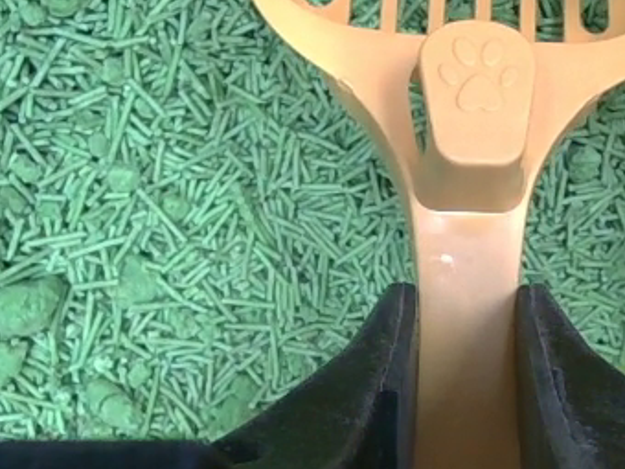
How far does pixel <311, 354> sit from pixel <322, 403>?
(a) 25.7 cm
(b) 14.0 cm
b
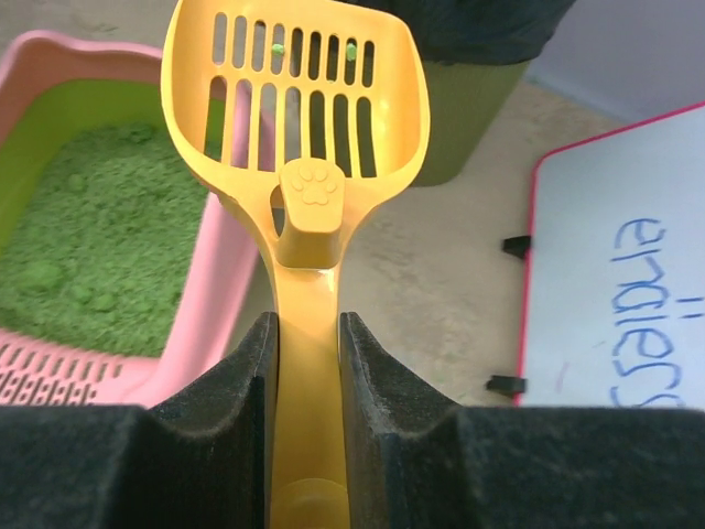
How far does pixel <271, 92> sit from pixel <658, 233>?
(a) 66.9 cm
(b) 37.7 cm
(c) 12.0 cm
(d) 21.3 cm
b
